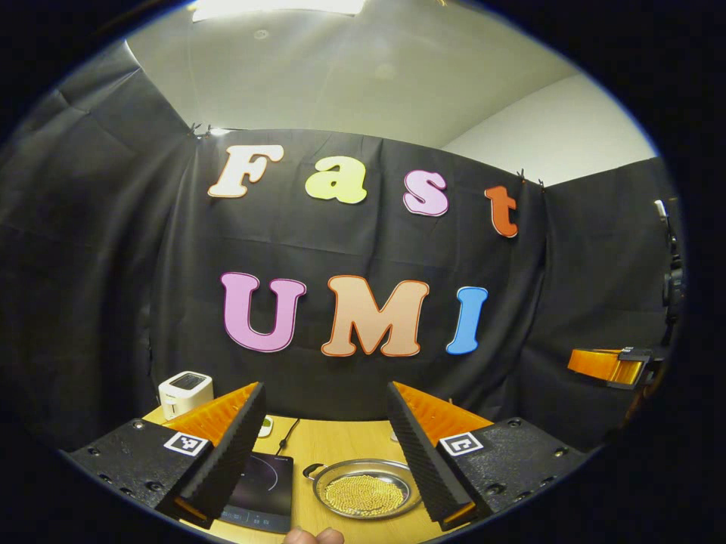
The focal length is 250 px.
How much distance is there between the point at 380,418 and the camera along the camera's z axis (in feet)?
2.569

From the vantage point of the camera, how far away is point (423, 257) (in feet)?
2.777

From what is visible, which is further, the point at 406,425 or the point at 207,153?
the point at 207,153

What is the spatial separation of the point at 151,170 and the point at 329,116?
287.4cm

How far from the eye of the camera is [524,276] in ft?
2.917

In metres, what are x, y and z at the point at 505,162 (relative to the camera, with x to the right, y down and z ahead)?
(1.704, -1.405, 2.160)

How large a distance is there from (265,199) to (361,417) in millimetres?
1029

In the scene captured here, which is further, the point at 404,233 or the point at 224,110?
the point at 224,110

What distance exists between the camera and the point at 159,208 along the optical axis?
0.684 meters

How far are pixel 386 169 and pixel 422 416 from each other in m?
1.057

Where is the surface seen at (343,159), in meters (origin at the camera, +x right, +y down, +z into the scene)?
(-0.068, -0.560, 0.955)

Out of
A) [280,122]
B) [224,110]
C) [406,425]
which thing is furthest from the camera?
[280,122]

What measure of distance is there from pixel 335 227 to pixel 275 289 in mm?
323

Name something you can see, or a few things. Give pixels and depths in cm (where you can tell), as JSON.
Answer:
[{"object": "table", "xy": [334, 438], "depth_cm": 61.9}, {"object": "pot", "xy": [366, 490]}, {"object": "induction cooktop", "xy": [262, 491]}]

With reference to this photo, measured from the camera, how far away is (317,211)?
847 mm

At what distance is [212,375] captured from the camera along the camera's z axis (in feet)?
2.227

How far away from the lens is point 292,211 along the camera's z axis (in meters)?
0.836

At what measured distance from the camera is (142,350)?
0.580 metres
